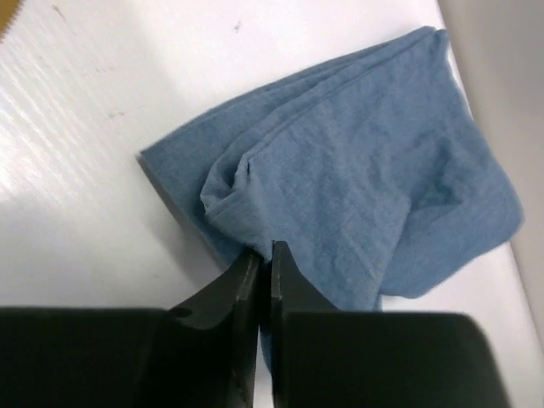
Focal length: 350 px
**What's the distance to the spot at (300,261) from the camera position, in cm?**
Approximately 16.6 cm

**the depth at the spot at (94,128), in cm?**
Approximately 15.5 cm

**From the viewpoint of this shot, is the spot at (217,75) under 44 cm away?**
Yes

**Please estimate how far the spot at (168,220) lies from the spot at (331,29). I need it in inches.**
Approximately 7.7 in

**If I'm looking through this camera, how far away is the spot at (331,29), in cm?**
Approximately 26.5 cm

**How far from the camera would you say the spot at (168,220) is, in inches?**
Approximately 6.8 in

